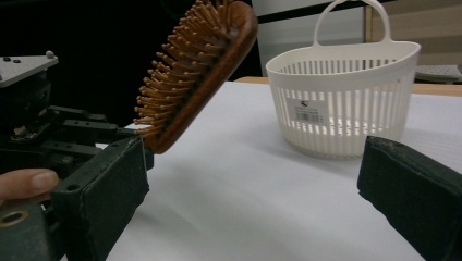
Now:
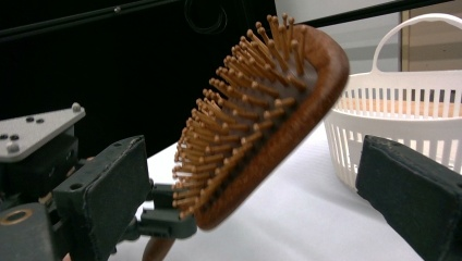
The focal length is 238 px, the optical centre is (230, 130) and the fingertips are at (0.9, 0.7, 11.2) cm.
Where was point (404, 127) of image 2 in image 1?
[330, 81]
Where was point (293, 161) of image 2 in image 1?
[247, 127]
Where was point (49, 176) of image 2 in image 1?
[25, 109]
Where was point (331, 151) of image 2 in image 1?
[278, 113]
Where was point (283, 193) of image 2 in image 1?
[235, 150]
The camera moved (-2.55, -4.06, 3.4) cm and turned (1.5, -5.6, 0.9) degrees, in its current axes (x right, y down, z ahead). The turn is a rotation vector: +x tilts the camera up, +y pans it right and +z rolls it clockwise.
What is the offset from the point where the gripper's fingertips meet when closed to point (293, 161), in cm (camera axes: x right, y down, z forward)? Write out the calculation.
Match in image 1: (247, 127)
Lens distortion: small
Without the rotation = (247, 127) rotated by (-1.5, 5.6, -0.9) degrees = (271, 133)
Parallax in y = 133 - 161 = -28 px
Pixels from centre = 133 - 130 = 3 px
Depth = (focal length * move down - pixels from centre * move ahead) / parallax = (238 * (-4.06) - 3 * 3.4) / (-28) = (-966.28 - 10.2) / (-28) = -976.48 / (-28) = 34.9 cm
Right of the camera = (x - centre x) * depth / focal length = (293 - 230) * 34.9 / 238 = 9.2 cm
Down from the camera = (y - centre y) * depth / focal length = (161 - 130) * 34.9 / 238 = 4.5 cm
Offset = (right, down, depth) - fingertips = (9.2, 4.5, 34.9) - (0.9, 0.7, 11.2) = (8.3, 3.8, 23.7) cm
Would the fingertips close on that exact spot? no
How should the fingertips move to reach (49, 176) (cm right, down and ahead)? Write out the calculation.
Match in image 1: (25, 109)
Lens distortion: small
Without the rotation = (25, 109) rotated by (-1.5, 5.6, -0.9) degrees = (63, 119)
Parallax in y = 119 - 176 = -57 px
Pixels from centre = 119 - 130 = -11 px
Depth = (focal length * move down - pixels from centre * move ahead) / parallax = (238 * (-4.06) - (-11) * 3.4) / (-57) = (-966.28 - (-37.4)) / (-57) = -928.88 / (-57) = 16.3 cm
Right of the camera = (x - centre x) * depth / focal length = (49 - 230) * 16.3 / 238 = -12.4 cm
Down from the camera = (y - centre y) * depth / focal length = (176 - 130) * 16.3 / 238 = 3.2 cm
Offset = (right, down, depth) - fingertips = (-12.4, 3.2, 16.3) - (0.9, 0.7, 11.2) = (-13.3, 2.5, 5.1) cm
Would the fingertips close on that exact spot? no
